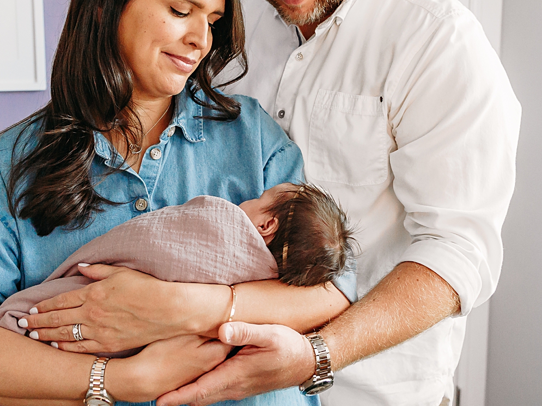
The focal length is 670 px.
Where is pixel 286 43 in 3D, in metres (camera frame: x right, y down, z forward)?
(0.03, -0.34, 1.42)

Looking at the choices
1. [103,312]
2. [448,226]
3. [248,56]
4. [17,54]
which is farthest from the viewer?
[17,54]

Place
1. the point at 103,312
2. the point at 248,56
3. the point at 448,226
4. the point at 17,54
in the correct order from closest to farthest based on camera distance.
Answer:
the point at 103,312 → the point at 448,226 → the point at 248,56 → the point at 17,54

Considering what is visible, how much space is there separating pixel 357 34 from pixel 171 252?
0.62 m

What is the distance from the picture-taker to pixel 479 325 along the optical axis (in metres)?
2.55

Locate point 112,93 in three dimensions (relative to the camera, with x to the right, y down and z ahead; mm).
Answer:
(-248, -171, 1037)

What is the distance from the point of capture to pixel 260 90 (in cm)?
142

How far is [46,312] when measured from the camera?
0.95 m

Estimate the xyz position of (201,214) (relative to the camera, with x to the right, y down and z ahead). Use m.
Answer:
(-0.10, 0.01, 0.97)

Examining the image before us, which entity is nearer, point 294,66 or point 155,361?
point 155,361

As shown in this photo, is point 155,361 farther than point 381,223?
No

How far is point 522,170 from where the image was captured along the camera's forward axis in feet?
7.25

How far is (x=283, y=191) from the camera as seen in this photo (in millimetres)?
1051

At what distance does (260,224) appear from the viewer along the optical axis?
1041 mm

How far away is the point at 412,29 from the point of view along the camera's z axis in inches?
48.7

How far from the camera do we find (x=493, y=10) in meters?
2.33

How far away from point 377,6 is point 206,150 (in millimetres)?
485

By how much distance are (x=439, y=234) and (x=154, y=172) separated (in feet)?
1.65

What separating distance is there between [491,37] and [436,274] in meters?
1.48

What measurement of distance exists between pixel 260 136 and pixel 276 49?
0.38 m

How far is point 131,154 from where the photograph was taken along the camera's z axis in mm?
1072

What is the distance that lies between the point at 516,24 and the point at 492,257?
4.35ft

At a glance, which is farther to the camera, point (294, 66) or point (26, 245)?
point (294, 66)
